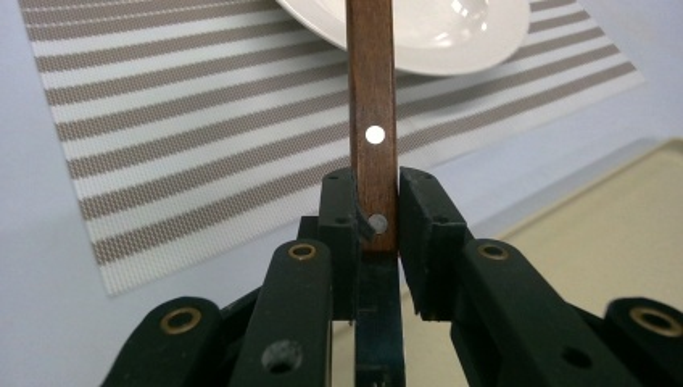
The range from the camera to the brown wooden handle at pixel 372,121 is 10.0 centimeters.
In the depth comparison of the surface at 480,245 and the surface at 353,181, the closer one is the surface at 480,245.
The depth of the surface at 366,231 is 9.7 centimeters.
Between the surface at 42,174 and the surface at 369,133, the one more in the foreground is the surface at 369,133.
Looking at the surface at 62,255 and the surface at 416,286, what sits nearer the lens is the surface at 416,286.
